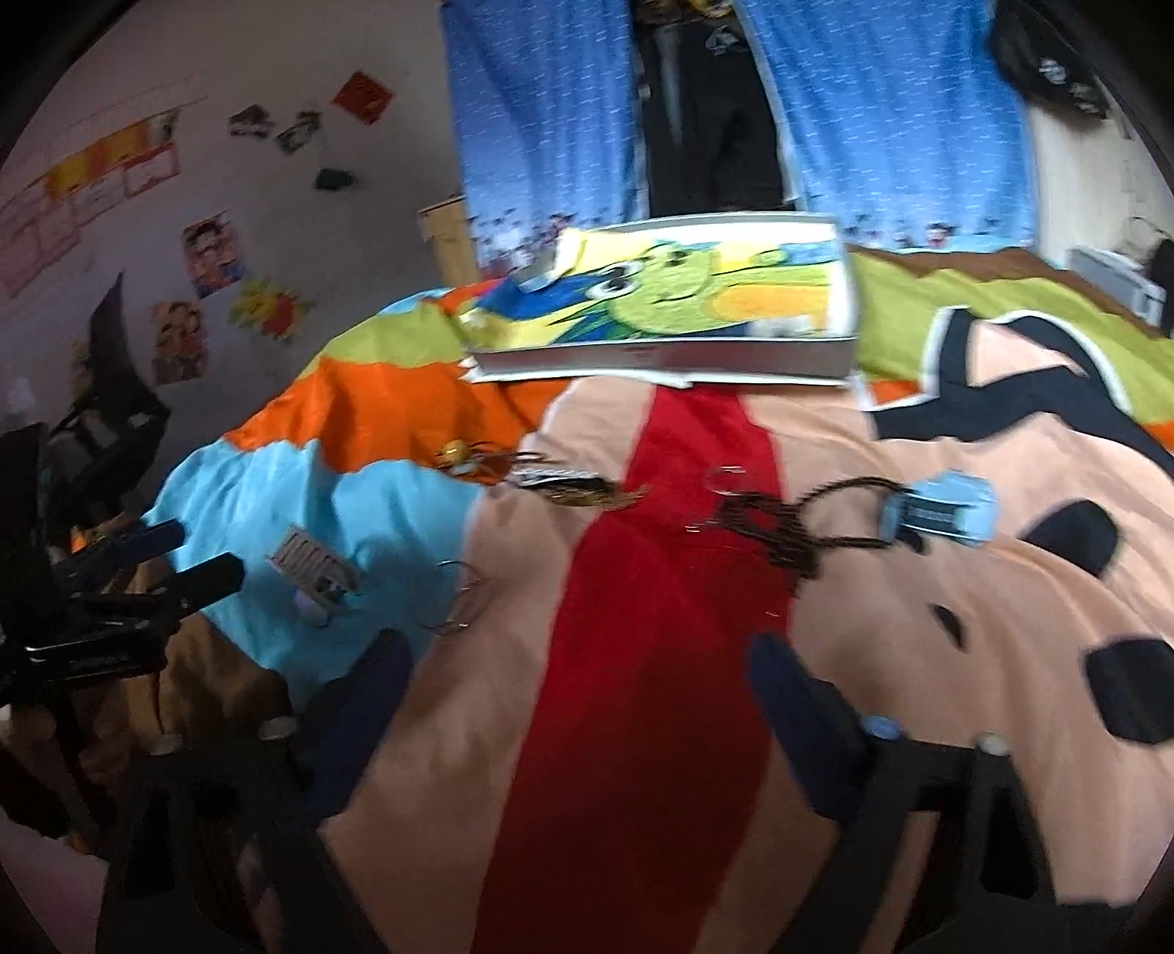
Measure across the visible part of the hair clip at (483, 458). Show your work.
Actual span ~ 8.5 cm
Edges: (436, 457), (550, 461)
Span in pixels = sqrt((550 - 436)**2 + (461 - 457)**2) = 114 px
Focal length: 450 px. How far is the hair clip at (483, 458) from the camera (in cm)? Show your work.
Depth = focal length * actual span / span in pixels = 450 * 8.5 / 114 = 33.6 cm
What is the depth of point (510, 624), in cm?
21.7
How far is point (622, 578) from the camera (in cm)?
21.9
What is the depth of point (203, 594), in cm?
14.2
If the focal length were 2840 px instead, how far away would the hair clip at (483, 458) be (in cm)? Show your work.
Depth = focal length * actual span / span in pixels = 2840 * 8.5 / 114 = 211.8 cm
